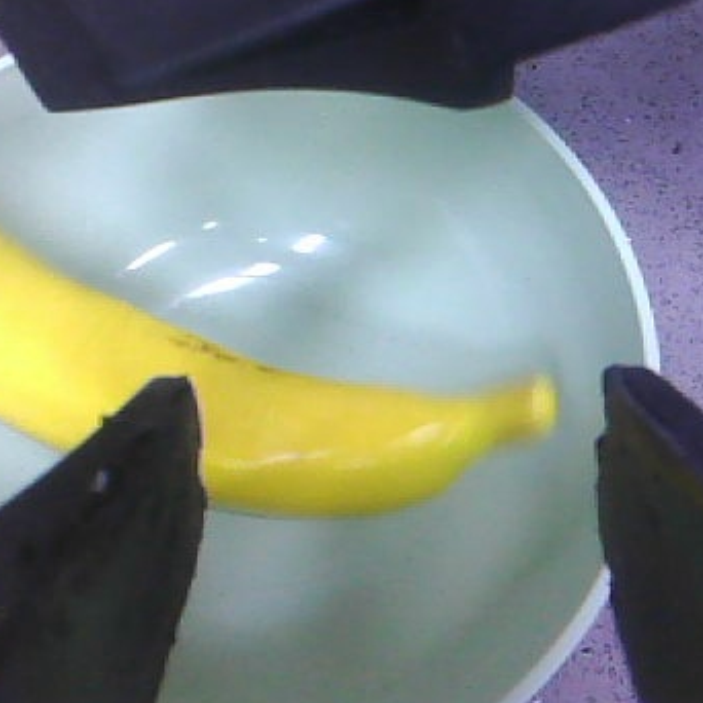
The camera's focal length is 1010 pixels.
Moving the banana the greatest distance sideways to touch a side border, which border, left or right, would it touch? Right.
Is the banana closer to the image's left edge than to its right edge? Yes.
